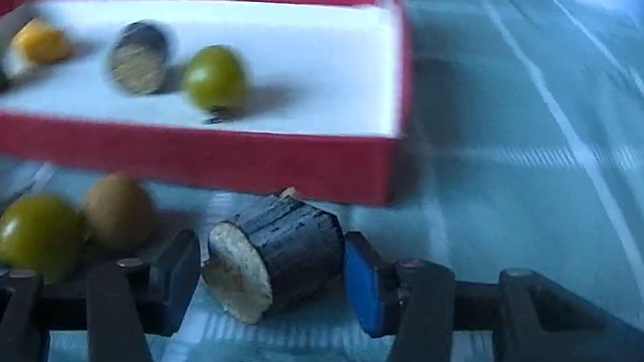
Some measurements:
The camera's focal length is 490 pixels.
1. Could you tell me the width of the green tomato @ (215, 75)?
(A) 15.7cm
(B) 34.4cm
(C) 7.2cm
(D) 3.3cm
(D) 3.3cm
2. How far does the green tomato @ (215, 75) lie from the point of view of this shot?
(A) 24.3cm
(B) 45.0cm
(A) 24.3cm
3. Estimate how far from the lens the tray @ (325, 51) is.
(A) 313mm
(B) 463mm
(A) 313mm
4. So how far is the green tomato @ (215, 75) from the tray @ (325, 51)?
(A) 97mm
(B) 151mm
(A) 97mm
